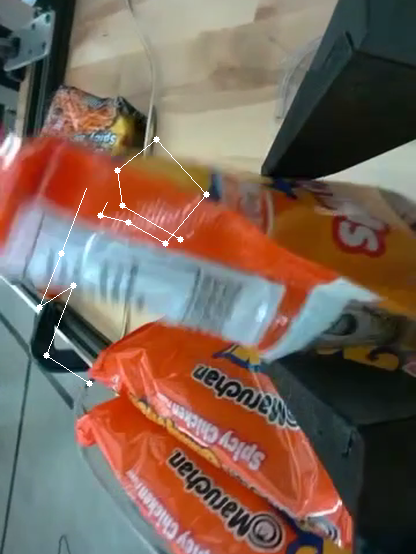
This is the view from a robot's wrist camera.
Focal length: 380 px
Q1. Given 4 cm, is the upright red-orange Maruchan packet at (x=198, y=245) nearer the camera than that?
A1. No.

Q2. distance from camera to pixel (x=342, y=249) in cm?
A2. Looks like 7.9 cm.

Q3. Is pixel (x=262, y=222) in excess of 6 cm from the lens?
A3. Yes.

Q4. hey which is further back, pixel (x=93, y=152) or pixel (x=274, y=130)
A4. The more distant is pixel (x=274, y=130).

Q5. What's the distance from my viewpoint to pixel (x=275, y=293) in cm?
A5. The camera is 8.0 cm from pixel (x=275, y=293).

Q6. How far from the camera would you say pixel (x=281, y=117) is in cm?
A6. Approximately 23.6 cm.

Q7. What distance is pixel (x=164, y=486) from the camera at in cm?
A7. It's 12.5 cm away.

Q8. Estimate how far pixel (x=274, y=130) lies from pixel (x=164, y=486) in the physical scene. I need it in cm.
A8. 20.7 cm or so.

